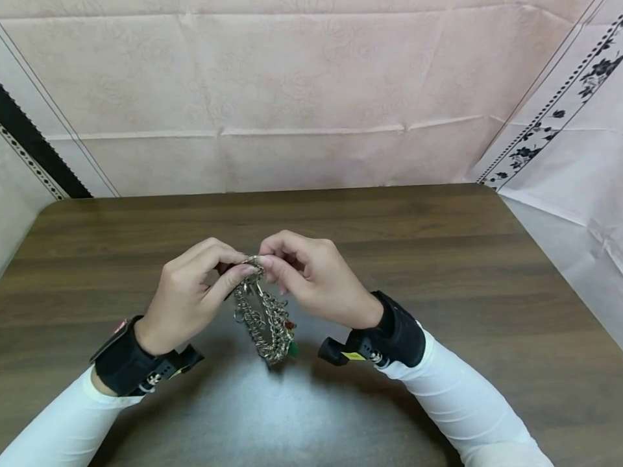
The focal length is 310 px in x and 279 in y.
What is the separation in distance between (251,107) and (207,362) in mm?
447

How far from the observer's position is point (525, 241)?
2.126 feet

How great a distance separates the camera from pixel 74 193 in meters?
0.62

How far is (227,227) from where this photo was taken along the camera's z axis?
2.039 feet

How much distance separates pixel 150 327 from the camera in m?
0.28

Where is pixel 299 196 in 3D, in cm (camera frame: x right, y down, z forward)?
(-3.0, -9.5, 70.7)

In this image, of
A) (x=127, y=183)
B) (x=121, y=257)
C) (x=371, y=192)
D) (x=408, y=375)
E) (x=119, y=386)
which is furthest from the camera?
(x=371, y=192)

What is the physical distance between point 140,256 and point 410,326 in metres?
0.48

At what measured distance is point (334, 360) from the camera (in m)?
0.34

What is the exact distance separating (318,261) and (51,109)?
0.54m

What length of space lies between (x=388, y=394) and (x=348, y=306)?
0.24 metres

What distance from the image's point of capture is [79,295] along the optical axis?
0.48 meters

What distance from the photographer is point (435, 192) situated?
73.5 centimetres

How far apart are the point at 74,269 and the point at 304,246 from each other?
0.48 meters

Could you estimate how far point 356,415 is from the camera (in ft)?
1.36

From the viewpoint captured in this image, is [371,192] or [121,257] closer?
[121,257]

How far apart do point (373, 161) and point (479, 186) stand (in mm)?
294

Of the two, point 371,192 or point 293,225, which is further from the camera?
point 371,192

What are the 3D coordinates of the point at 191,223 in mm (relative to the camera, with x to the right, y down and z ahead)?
(-252, -24, 624)

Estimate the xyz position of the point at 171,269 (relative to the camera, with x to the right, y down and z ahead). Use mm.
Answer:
(-130, 37, 275)

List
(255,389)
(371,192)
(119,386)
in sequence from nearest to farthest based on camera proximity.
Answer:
(119,386), (255,389), (371,192)

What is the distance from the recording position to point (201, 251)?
0.28m
